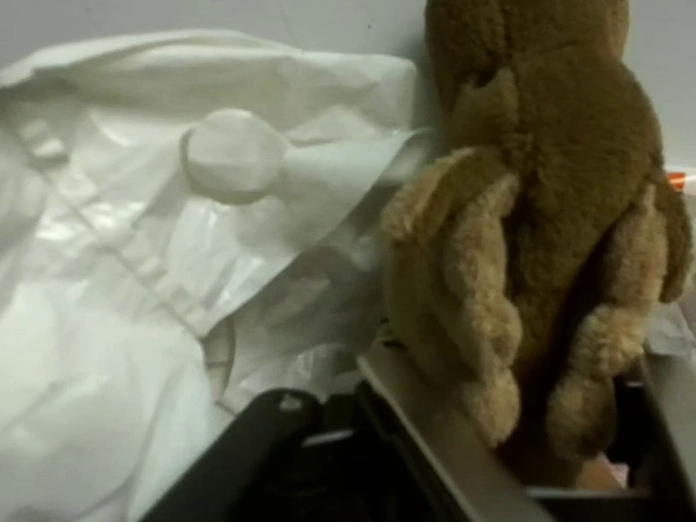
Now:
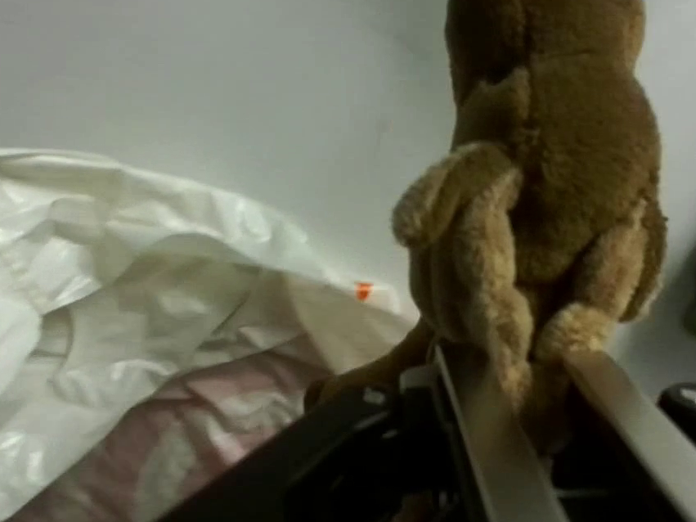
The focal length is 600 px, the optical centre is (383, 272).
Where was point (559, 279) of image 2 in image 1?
moved
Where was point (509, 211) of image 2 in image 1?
moved
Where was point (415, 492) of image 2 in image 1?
on the gripper
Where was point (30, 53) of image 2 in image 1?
out of view
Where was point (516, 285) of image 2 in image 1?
moved
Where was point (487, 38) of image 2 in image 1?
moved
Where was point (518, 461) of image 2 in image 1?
on the gripper
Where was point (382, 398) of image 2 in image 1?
on the gripper
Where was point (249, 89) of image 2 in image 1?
out of view
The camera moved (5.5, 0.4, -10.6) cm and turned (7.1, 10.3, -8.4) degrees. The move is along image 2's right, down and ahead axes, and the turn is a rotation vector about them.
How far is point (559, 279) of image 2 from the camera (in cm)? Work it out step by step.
Match in image 1: it moved, so can't triangulate
Estimated depth ~ 12.3 cm
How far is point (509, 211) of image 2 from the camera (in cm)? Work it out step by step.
Match in image 1: it moved, so can't triangulate
Estimated depth ~ 12.1 cm
